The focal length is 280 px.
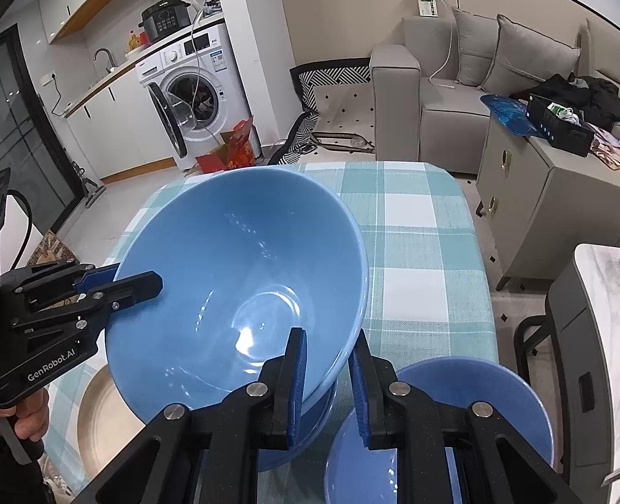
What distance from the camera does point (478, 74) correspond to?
96.9 centimetres

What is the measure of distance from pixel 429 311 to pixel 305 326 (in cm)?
17.2

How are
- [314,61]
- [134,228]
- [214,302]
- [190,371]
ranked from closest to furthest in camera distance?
1. [190,371]
2. [214,302]
3. [134,228]
4. [314,61]

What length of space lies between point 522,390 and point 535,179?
532mm

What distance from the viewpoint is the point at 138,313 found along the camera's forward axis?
160mm

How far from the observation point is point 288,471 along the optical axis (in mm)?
198

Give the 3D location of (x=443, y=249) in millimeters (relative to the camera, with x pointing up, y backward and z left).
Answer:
(6, -332, -176)

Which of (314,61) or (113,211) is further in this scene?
(113,211)

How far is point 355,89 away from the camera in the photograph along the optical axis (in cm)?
154.6

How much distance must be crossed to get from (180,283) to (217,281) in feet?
0.099

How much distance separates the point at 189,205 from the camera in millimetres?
184

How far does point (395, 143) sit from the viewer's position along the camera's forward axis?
1047 mm

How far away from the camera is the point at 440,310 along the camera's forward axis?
279 millimetres

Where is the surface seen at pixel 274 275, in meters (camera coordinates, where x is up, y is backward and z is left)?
(-0.017, -0.205, 0.027)

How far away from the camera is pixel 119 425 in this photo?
0.765 feet

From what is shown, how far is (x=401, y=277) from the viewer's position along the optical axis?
0.319 metres

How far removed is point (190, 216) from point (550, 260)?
31.08 inches

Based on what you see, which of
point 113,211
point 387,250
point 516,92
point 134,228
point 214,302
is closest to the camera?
point 214,302

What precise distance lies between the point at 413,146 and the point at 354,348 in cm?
112.3

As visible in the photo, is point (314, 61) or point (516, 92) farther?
point (314, 61)

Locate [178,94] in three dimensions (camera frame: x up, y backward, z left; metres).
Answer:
(0.895, -1.228, 0.752)

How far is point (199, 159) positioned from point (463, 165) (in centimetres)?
121.2

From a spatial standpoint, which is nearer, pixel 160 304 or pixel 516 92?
pixel 160 304
